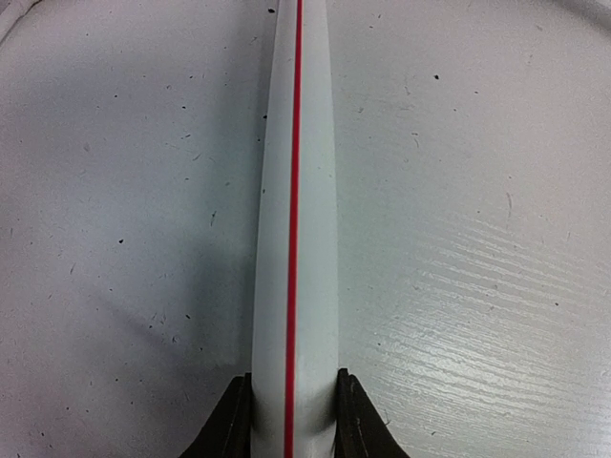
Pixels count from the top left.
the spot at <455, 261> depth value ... 10.5 cm
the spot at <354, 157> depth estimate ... 12.3 cm
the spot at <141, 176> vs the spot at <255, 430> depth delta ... 5.4 cm
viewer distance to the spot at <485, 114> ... 12.5 cm
